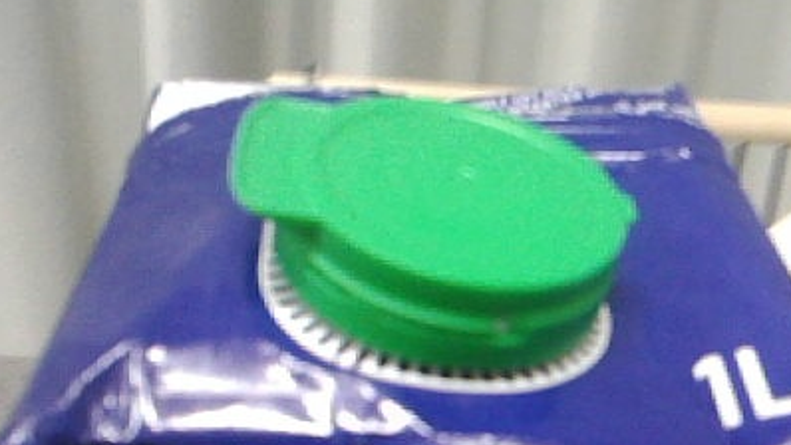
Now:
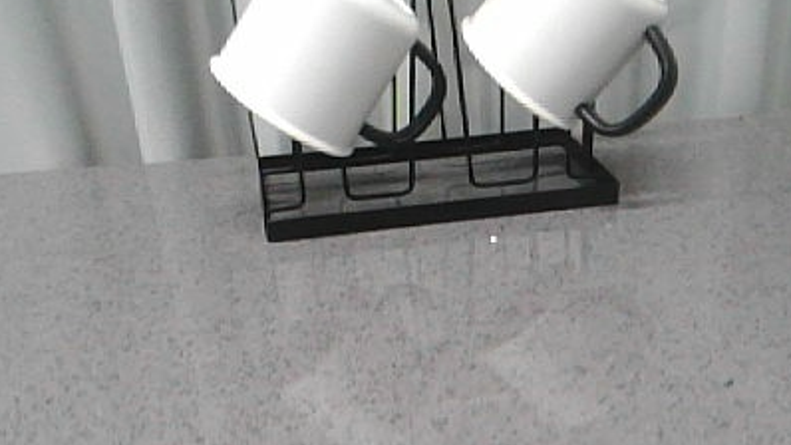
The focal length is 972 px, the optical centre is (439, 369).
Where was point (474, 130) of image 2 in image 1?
hidden
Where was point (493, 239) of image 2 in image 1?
out of view
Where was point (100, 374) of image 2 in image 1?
out of view
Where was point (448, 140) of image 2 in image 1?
hidden
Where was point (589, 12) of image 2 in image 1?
out of view
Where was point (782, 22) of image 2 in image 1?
out of view
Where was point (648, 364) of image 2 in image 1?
out of view
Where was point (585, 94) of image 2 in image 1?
out of view
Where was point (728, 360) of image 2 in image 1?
out of view
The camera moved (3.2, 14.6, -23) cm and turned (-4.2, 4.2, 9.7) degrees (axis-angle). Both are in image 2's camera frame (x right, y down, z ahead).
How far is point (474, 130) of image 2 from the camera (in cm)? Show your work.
In image 1: hidden, so can't triangulate
Depth by eye ≈ 74.4 cm
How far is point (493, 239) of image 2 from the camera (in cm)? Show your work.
In image 1: out of view, so can't triangulate
Depth by eye ≈ 58.9 cm
